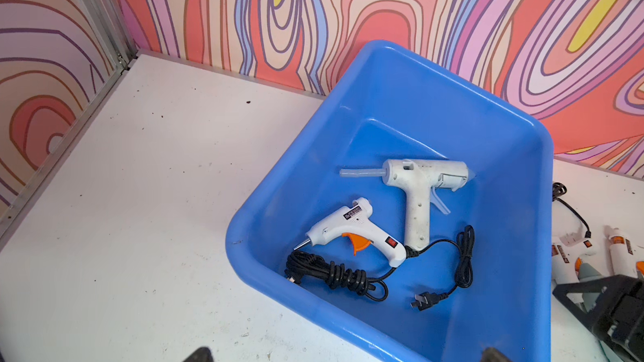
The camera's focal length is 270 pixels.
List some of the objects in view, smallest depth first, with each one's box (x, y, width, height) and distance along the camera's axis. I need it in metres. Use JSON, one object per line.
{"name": "white glue gun", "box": [294, 198, 112, 70], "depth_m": 0.375}
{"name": "white glue gun", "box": [340, 159, 132, 92], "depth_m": 0.429}
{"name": "white glue gun", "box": [552, 237, 46, 48], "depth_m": 0.448}

